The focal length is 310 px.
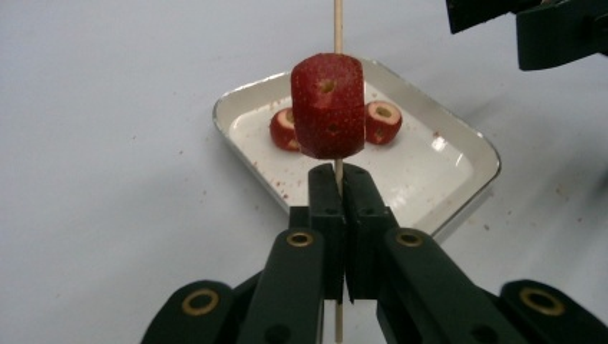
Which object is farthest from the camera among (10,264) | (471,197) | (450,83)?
(450,83)

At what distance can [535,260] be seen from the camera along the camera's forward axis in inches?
7.03

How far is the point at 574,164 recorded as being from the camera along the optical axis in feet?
0.789

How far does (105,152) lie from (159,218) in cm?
6.0

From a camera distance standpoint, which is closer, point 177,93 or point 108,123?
point 108,123

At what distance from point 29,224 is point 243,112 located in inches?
5.17

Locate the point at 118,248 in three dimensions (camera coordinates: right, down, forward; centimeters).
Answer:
(-9.0, 3.7, 14.9)

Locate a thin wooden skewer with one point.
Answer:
(337, 20)

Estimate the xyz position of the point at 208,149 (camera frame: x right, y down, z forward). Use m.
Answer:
(-0.061, -0.014, 0.197)

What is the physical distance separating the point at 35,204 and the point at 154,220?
6.0 centimetres

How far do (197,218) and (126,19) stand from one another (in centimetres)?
22.7

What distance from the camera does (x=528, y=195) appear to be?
0.695ft

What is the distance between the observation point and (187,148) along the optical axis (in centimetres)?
19.5

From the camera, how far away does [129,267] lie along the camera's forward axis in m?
0.145

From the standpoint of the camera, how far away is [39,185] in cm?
16.4

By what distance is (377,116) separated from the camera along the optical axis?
20.5cm

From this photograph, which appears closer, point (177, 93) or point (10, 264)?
point (10, 264)

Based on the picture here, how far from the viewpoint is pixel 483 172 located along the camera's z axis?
207mm
